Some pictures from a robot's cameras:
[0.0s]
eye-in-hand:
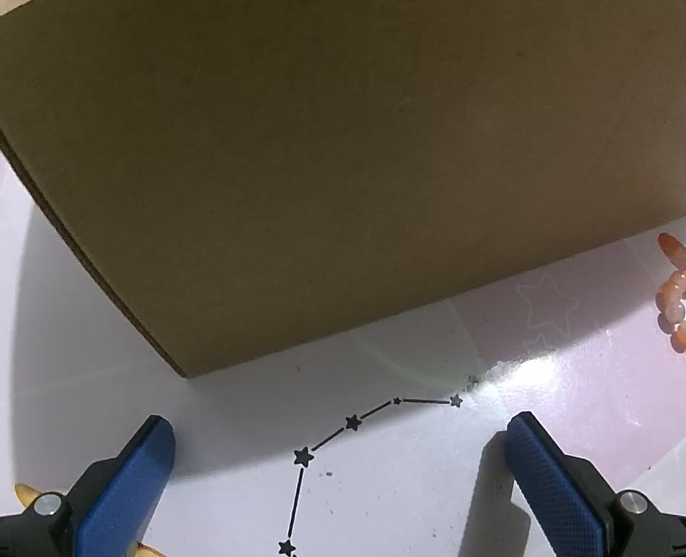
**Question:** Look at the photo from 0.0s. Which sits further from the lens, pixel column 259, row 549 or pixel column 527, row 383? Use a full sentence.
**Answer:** Comparing pixel column 259, row 549 and pixel column 527, row 383, the more distant object is pixel column 527, row 383.

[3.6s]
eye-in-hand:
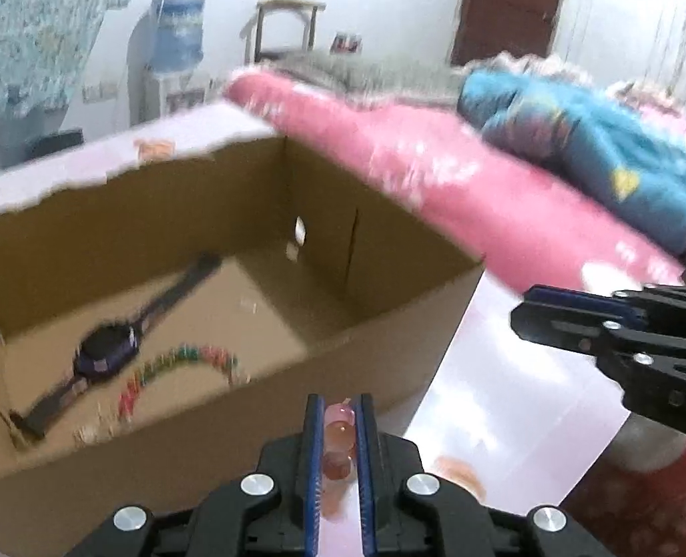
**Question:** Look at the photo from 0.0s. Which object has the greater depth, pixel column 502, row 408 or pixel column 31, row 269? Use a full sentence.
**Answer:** Of pixel column 502, row 408 and pixel column 31, row 269, the one farther from the camera is pixel column 31, row 269.

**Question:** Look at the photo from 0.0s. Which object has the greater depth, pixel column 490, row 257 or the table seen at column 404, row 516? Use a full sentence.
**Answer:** For pixel column 490, row 257 versus the table seen at column 404, row 516, the deeper object is pixel column 490, row 257.

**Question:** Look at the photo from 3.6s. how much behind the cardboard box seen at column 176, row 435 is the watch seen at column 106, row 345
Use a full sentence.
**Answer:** Measured from the camera, the watch seen at column 106, row 345 sits behind the cardboard box seen at column 176, row 435 by 12.4 cm.

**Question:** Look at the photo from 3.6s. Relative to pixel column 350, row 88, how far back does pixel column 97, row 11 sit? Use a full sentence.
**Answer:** Pixel column 97, row 11 is farther from the camera than pixel column 350, row 88 by 58.6 cm.

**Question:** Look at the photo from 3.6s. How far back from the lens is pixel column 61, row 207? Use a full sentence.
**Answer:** In camera coordinates, pixel column 61, row 207 has a depth of 25.3 cm.

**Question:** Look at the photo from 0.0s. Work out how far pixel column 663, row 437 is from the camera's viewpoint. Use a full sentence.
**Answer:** The image puts pixel column 663, row 437 at a depth of 10.7 cm.

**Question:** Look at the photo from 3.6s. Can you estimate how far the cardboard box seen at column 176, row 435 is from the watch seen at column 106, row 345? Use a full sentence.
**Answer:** The watch seen at column 106, row 345 and the cardboard box seen at column 176, row 435 are 16.6 cm apart.

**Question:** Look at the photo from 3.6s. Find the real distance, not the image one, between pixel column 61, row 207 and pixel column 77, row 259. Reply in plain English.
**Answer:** Straight-line distance, pixel column 61, row 207 to pixel column 77, row 259: 4.8 cm.

